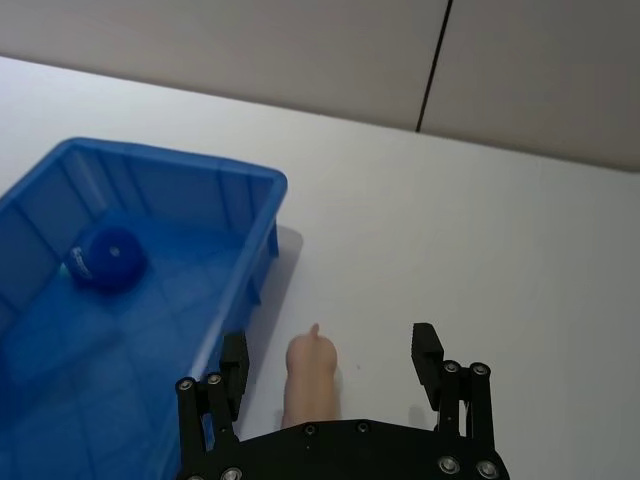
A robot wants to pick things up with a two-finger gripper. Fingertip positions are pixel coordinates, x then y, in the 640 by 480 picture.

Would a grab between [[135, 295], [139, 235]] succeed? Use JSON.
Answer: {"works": false, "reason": "slips"}

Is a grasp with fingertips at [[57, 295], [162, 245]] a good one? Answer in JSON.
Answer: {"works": true}

